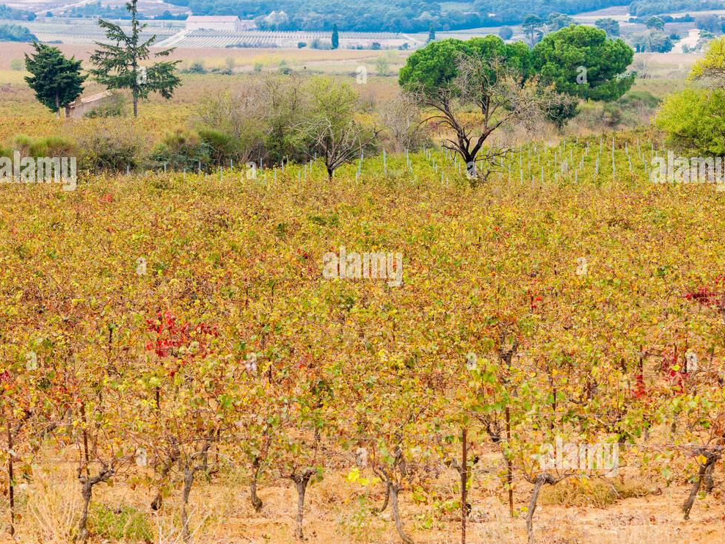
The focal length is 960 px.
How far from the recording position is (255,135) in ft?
182

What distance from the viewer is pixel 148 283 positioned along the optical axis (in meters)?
18.6

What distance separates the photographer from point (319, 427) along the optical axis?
11332 millimetres

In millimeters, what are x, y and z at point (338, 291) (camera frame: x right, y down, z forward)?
(-436, 349, 17513)

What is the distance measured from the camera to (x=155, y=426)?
37.1 feet

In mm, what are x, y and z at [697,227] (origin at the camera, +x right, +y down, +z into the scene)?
(8312, -1091, 23841)

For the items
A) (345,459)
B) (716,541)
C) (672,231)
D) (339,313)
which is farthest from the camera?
(672,231)

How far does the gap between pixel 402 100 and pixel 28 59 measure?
29.4 metres

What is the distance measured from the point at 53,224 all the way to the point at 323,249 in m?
9.05

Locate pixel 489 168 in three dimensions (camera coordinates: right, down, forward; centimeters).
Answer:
(620, -504, 4689)

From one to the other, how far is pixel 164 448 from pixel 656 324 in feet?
25.5

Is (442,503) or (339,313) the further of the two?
(339,313)

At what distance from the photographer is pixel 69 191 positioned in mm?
35700

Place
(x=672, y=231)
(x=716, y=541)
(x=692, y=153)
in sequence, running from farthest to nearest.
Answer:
(x=692, y=153) > (x=672, y=231) > (x=716, y=541)

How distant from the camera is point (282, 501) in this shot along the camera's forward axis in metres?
13.2

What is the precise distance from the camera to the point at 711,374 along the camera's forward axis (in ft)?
43.2

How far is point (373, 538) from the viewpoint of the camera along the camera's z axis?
1163cm

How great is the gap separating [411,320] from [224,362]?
3457 mm

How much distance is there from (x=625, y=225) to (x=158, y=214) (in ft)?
43.3

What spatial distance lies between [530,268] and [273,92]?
41.8 metres

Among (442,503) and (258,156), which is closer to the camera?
(442,503)

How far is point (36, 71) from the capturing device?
223ft

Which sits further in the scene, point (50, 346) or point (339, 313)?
point (339, 313)
